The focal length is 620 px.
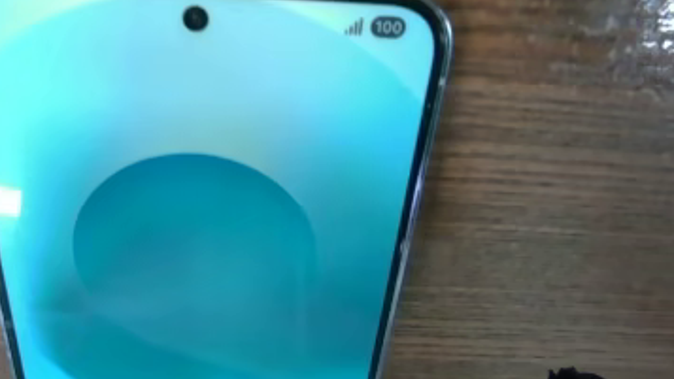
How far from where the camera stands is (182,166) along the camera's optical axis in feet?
0.305

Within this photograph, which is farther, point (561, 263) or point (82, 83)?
point (561, 263)

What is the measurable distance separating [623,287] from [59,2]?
4.40 inches

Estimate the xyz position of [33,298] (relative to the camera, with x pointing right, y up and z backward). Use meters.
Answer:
(-0.054, -0.019, -0.103)

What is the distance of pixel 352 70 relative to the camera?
0.287ft

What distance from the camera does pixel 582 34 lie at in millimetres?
97

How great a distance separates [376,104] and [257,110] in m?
0.017

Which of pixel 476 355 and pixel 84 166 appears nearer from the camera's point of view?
pixel 84 166

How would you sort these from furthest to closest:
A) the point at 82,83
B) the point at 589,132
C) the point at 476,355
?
1. the point at 476,355
2. the point at 589,132
3. the point at 82,83

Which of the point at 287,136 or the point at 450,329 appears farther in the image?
the point at 450,329

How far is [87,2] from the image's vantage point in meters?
0.079

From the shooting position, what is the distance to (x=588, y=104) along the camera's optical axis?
10.3 cm

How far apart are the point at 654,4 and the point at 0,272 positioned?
11.4cm

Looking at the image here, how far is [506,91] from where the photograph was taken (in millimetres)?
100

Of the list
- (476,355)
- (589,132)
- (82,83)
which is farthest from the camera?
(476,355)

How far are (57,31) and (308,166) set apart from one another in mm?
41

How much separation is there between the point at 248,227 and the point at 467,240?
4.1cm

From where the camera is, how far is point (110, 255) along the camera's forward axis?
99 millimetres

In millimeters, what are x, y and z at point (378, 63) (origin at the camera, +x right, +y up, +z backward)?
(6, 18, -87)

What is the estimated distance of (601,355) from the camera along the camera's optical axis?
133 millimetres

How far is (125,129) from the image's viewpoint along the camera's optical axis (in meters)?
0.089

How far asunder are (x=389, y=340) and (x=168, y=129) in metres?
0.059

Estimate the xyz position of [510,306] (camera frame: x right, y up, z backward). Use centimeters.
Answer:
(3.3, -2.3, -12.3)
